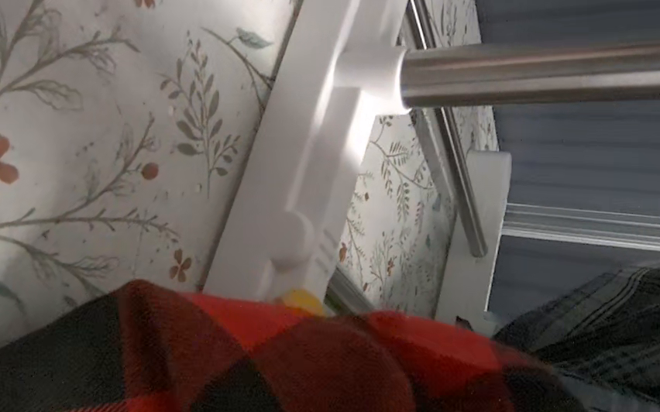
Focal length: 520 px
Operator: Give an estimate of the distance between the point at (279, 99) and the point at (48, 154). I need it in centimeters. Write numbers in words.
Robot: Eleven centimetres
Operator: Would you say the point at (525, 265) sits under 66 centimetres away from the camera?
Robot: No
Operator: Need depth of the point at (637, 187) from the camera. I need it in centimeters. Write numbers in words.
Robot: Eighty-one centimetres
Operator: So how far away from us is the point at (48, 154) in this picture? I need it in centimeters. Write numbers in words.
Robot: Fourteen centimetres
